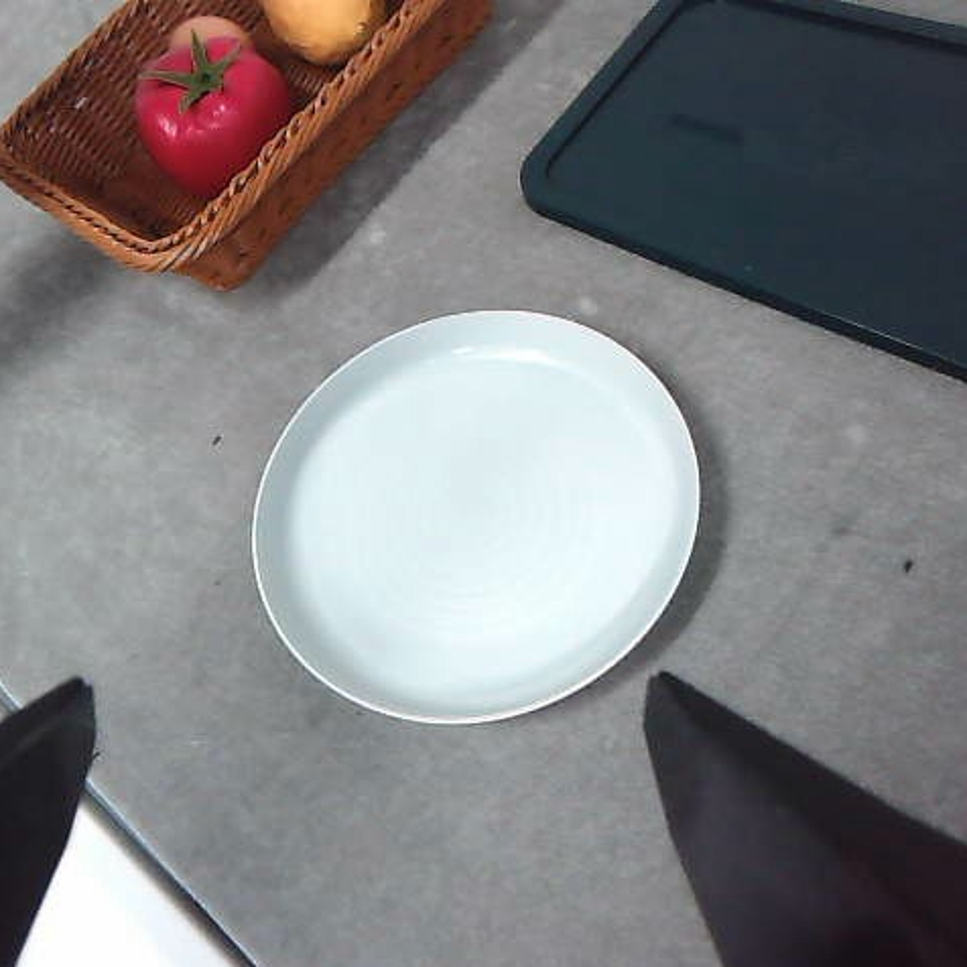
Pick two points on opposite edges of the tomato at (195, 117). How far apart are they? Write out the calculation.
True span ≈ 7.9 cm
Opposite edges: (156, 161), (256, 51)
Span in the image = sqrt((256 - 156)^2 + (161 - 51)^2) = 149 px
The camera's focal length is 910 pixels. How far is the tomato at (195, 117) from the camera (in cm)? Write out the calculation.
Distance from the camera = focal length * true span / span in the image = 910 * 7.9 / 149 = 48.2 cm
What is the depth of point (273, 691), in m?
0.38
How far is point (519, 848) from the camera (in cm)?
32.3
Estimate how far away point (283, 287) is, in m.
0.48
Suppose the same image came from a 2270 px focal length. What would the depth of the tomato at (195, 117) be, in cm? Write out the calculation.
Distance from the camera = focal length * true span / span in the image = 2270 * 7.9 / 149 = 120.4 cm
